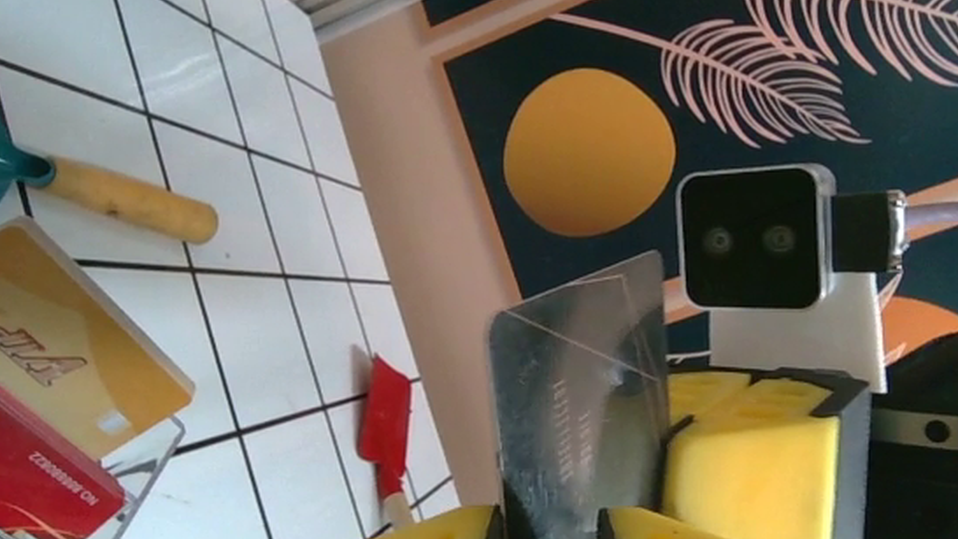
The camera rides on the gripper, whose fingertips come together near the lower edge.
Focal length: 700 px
To be in line with the red card at (48, 495), the fingertips should slide 16.2 cm left.
The gripper's remaining advance to be level with the red card at (48, 495) is 9.9 cm.
